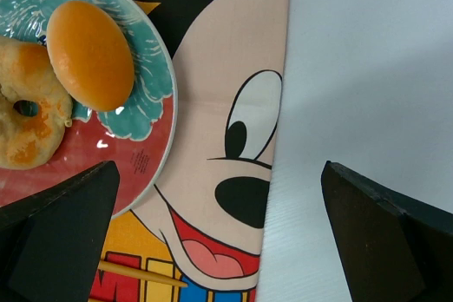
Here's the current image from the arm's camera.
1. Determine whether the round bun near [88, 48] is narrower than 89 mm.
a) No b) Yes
b
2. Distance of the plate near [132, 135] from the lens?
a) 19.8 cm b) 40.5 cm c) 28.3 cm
c
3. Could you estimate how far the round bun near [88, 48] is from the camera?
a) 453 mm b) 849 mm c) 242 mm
c
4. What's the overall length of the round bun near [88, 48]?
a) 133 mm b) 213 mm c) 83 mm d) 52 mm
c
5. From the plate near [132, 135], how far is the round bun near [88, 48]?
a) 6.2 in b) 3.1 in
b
